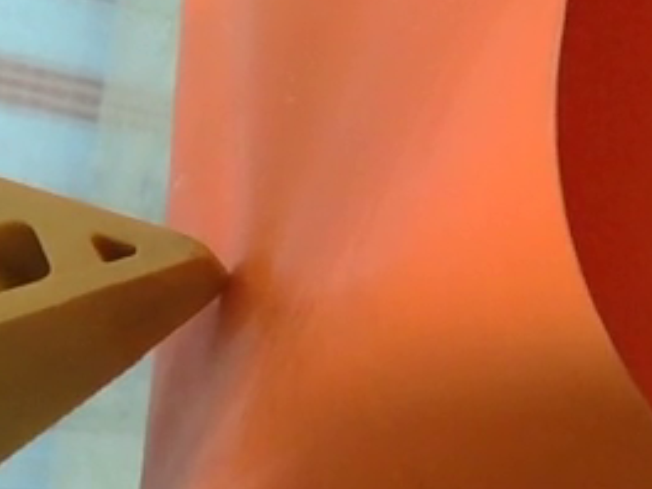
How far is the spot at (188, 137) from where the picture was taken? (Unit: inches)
~7 inches
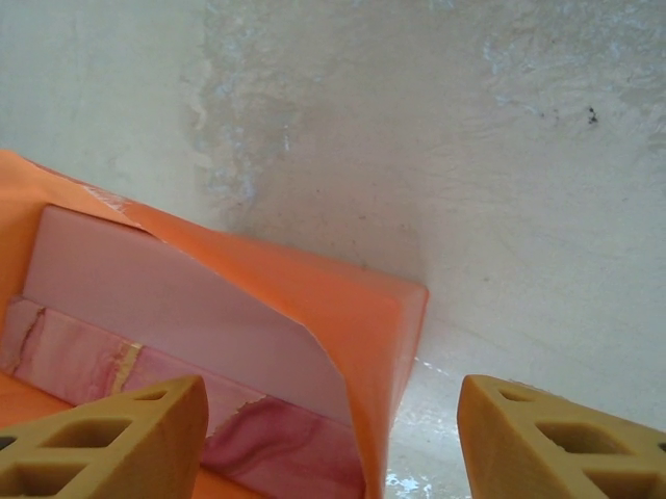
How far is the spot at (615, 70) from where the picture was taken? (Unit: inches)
~9 inches
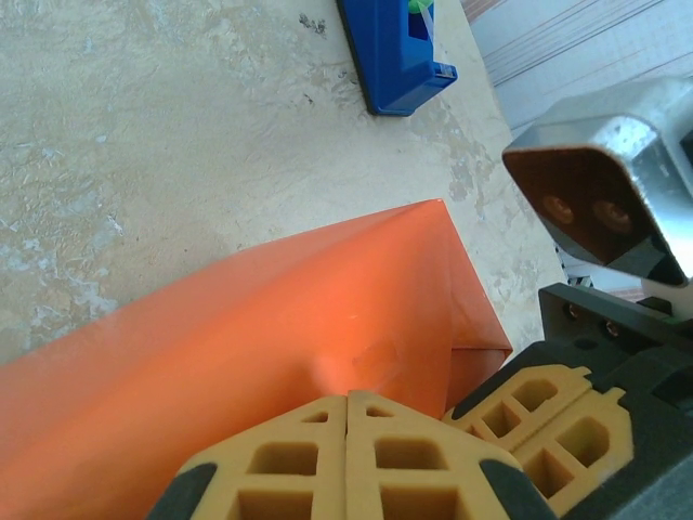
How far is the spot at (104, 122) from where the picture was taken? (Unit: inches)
~9 inches
